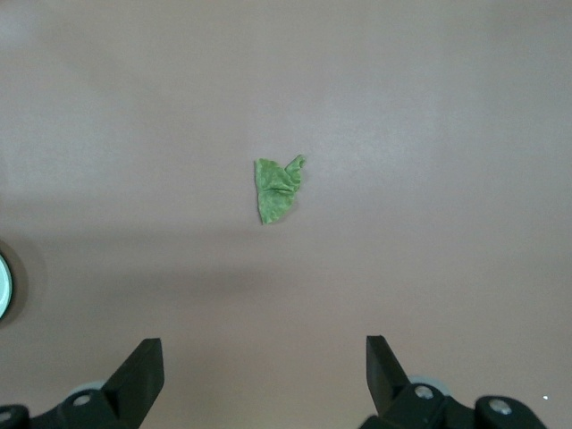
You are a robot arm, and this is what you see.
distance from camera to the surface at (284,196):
62.4 cm
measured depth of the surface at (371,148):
61.1 cm
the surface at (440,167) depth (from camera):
61.2 cm
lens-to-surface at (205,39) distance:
59.8 cm
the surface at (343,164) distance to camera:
61.6 cm
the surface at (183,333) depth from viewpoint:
65.7 cm
